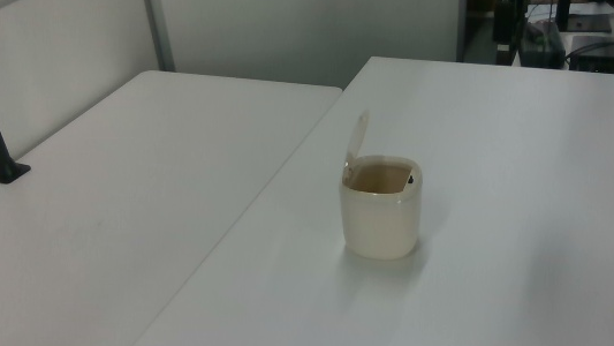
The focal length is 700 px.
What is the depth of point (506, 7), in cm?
96.4
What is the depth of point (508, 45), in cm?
101.0
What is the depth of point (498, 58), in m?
1.03
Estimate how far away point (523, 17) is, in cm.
107.7
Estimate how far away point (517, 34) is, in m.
1.10
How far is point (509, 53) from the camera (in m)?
1.02
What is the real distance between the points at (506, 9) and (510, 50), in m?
0.07
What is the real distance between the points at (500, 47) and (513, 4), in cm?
7.3
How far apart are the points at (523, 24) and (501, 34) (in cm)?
11.5
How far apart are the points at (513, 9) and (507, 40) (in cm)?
4.3
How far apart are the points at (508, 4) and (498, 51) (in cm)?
8.2
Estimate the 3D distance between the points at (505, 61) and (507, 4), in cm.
9.2
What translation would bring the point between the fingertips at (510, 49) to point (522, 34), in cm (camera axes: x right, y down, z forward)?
2.4, -3.0, 2.2
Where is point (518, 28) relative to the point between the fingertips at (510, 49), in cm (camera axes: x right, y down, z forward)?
1.7, -3.7, 1.9
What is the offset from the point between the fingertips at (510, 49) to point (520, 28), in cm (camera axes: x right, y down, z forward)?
1.9, -3.7, 1.8
